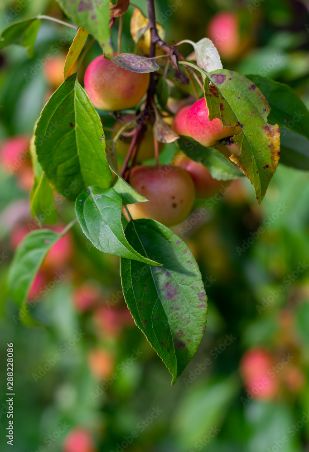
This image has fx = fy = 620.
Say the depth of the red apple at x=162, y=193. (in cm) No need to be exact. About 36 centimetres from the camera.
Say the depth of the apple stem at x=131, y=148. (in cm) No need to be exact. About 37 centimetres from the camera.
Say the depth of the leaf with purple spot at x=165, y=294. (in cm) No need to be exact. About 33 centimetres from the camera.
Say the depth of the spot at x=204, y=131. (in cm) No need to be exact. About 32 centimetres from the camera.
